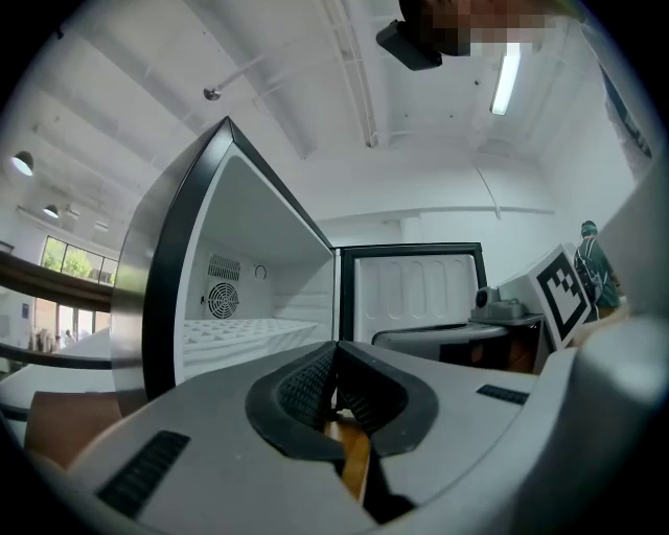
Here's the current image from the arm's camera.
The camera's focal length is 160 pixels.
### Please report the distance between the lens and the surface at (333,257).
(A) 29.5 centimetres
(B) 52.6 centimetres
B

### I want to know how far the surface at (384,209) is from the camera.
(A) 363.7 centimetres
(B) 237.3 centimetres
B

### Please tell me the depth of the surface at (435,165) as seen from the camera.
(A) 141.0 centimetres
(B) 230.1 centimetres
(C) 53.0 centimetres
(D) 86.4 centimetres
B

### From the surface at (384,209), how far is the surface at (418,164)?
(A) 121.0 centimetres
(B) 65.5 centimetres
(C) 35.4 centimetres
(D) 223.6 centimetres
A

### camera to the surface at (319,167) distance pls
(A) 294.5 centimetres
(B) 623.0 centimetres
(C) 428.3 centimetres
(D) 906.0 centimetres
A

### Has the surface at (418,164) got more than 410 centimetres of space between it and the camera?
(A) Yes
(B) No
B

